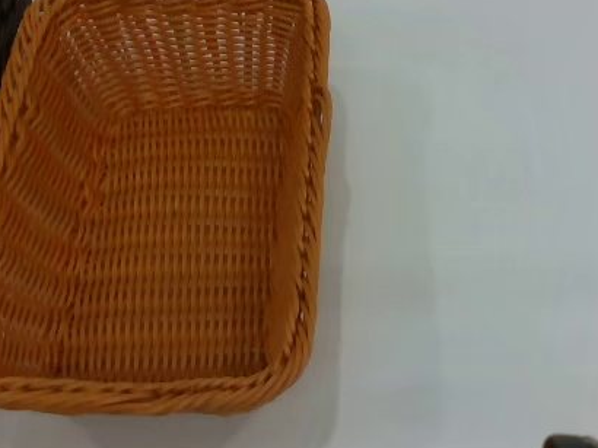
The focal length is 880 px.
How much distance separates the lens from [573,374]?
50.0cm

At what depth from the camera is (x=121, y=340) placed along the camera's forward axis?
53.4 centimetres

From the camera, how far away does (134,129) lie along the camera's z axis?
24.94 inches

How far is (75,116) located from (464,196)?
0.883ft

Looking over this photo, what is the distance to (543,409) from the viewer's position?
19.27 inches

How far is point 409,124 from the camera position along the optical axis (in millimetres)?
615

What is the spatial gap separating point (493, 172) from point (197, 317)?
216 millimetres

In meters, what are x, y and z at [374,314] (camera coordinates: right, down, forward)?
(0.045, 0.055, 0.533)

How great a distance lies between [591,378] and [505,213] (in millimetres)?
122

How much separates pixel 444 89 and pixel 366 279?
0.166 m

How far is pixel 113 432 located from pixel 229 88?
0.259 metres

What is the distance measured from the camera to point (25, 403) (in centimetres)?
42.2

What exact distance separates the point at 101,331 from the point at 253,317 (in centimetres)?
9.1

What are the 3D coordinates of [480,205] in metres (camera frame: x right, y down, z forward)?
(0.118, -0.012, 0.572)

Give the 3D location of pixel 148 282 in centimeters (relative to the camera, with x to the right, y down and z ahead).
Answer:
(-9.4, 3.7, 55.7)

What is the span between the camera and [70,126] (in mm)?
611

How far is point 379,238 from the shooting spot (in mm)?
564

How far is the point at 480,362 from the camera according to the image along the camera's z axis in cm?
50.9
